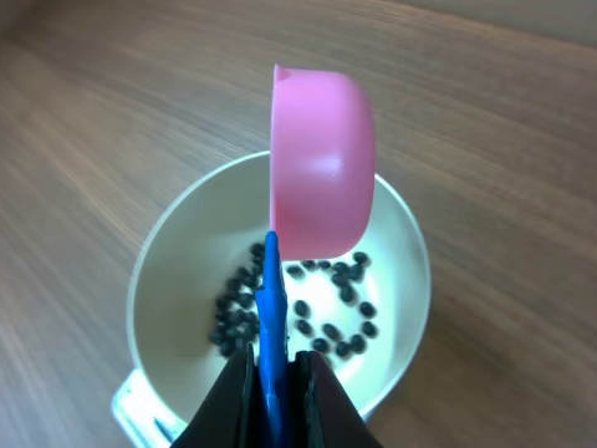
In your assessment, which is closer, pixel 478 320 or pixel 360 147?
pixel 360 147

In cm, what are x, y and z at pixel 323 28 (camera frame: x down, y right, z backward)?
(-22.0, 2.8, -45.3)

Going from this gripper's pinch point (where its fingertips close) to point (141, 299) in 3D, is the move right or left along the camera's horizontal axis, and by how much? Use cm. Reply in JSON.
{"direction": "left", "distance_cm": 9.0}

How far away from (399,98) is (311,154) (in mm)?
283

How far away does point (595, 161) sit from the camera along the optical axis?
30.4 centimetres

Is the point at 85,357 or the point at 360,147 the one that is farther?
the point at 85,357

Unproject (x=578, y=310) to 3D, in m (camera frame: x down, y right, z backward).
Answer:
(0.055, 0.179, -0.263)

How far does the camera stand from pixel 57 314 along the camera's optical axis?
0.371 metres

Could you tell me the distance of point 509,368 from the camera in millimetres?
258

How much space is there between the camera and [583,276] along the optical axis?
0.271m

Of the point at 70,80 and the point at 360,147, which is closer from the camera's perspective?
the point at 360,147

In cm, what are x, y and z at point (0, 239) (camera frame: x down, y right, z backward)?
(1.8, -33.9, -44.1)

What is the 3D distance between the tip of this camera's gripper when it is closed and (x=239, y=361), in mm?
15

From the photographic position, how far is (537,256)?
284 mm

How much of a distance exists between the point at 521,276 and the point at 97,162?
435 mm

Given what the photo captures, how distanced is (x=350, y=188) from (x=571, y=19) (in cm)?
36.0

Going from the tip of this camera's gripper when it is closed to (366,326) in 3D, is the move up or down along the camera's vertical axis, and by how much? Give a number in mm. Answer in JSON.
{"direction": "down", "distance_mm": 29}

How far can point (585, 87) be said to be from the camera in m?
0.333

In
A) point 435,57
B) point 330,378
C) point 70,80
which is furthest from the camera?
point 70,80

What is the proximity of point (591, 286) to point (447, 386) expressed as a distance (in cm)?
11.4

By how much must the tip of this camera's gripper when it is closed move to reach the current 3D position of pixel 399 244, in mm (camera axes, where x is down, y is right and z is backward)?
(-23, 61, -135)

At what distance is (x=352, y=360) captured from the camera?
245 millimetres

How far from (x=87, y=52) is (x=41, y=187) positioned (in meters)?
0.234

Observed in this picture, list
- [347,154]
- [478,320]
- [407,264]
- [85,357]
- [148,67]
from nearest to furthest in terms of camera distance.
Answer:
[347,154], [407,264], [478,320], [85,357], [148,67]

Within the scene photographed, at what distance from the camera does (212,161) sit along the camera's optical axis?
40.6 centimetres

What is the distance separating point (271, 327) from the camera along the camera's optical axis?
82mm

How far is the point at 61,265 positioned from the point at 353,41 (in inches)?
15.08
